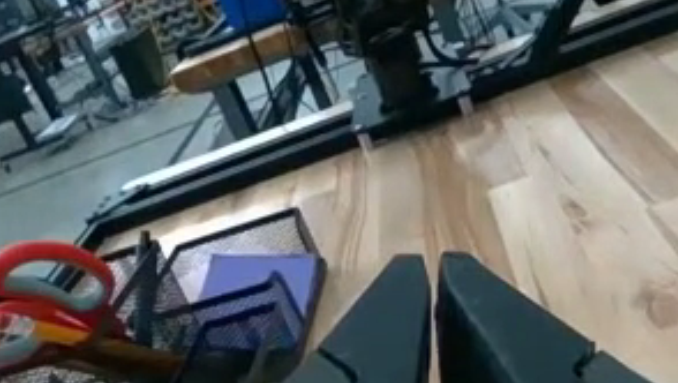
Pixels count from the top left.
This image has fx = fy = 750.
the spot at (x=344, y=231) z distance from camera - 2 feet
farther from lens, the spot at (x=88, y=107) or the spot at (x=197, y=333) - the spot at (x=88, y=107)
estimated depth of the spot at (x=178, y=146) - 14 feet
